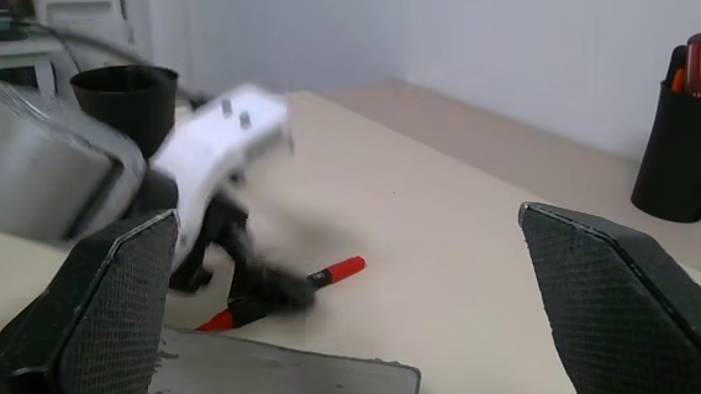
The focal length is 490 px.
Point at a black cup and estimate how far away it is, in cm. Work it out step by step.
Pixel: (667, 192)
Edges: (663, 217), (695, 97)
Size in pixels = √((695 - 663)² + (217 - 97)²) = 124 px
Actual size ≈ 11.3 cm
Distance = focal length × actual size / size in pixels = 490 × 11.3 / 124 = 44.7 cm
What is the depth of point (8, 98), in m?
0.185
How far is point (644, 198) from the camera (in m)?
0.469
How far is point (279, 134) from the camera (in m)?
0.283
